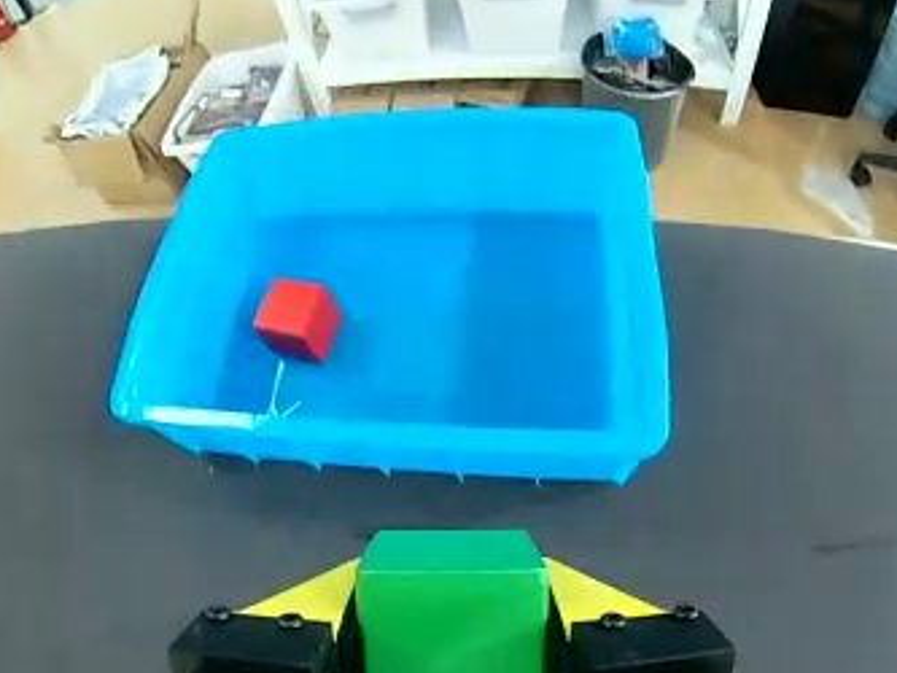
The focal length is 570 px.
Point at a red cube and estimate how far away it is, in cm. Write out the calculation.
Position in the image: (297, 319)
Edge pixels: (265, 302), (333, 336)
Size in pixels = √((333 − 265)² + (336 − 302)²) = 76 px
Actual size ≈ 3.8 cm
Depth = focal length × actual size ÷ size in pixels = 570 × 3.8 ÷ 76 = 28.5 cm
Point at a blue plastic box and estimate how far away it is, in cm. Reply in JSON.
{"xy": [475, 243], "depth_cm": 30.3}
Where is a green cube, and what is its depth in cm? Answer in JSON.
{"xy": [451, 607], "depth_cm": 9.1}
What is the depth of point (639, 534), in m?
0.233
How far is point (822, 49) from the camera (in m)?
1.155
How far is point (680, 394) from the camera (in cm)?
25.9
